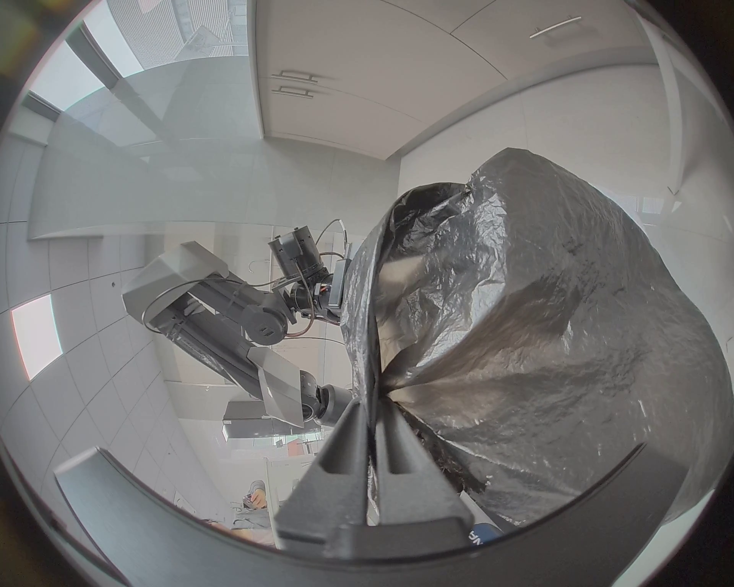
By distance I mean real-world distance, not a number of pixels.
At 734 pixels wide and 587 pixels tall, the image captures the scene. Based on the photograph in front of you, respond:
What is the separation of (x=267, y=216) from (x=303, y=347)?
2.037 meters

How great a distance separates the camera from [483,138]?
53.1cm

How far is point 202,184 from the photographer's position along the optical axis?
2.298 feet

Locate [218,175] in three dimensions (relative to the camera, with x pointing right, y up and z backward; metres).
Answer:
(-0.706, 0.567, -0.725)

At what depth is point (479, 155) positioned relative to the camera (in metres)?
0.561

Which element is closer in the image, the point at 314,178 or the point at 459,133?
the point at 459,133

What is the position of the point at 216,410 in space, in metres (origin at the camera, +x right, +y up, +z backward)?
(-2.469, -1.908, -2.489)

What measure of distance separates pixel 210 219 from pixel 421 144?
111.8 centimetres

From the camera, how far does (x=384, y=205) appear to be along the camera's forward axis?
1.073 m

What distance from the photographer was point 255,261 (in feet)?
7.922

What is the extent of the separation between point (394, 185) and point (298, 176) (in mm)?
544

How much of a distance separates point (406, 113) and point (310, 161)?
52.4 cm

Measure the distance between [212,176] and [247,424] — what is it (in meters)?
3.101

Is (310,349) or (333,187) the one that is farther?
(310,349)

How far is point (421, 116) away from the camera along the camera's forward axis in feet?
1.912

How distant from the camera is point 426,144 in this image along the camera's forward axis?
82.7 centimetres

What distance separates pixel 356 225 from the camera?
104.2 centimetres

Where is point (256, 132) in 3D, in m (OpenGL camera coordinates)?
(-0.544, 0.806, -0.733)

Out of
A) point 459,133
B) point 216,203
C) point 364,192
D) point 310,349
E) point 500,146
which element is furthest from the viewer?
point 310,349

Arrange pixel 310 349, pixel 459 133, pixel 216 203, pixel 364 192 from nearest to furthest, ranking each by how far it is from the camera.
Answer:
pixel 459 133 < pixel 216 203 < pixel 364 192 < pixel 310 349

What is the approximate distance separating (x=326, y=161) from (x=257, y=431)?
11.295ft

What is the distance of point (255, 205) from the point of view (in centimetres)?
83.2

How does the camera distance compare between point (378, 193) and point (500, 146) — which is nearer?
point (500, 146)
